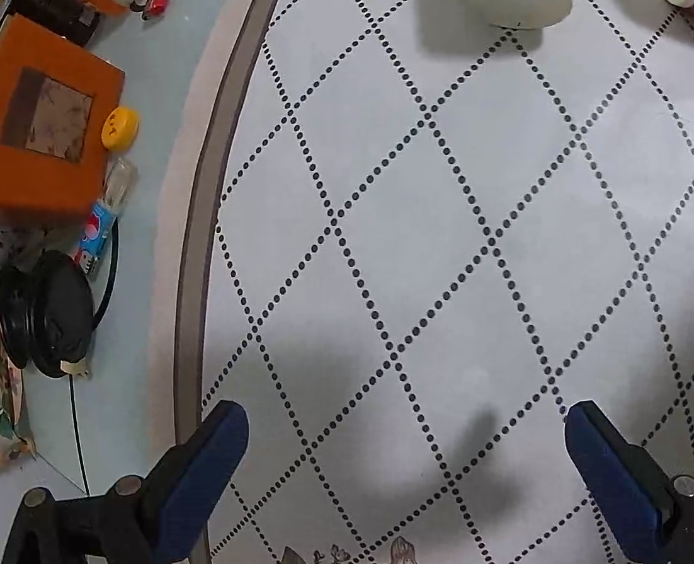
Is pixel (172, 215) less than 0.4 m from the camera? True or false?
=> True
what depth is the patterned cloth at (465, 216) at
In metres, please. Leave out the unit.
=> 0.150
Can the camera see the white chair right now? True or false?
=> False
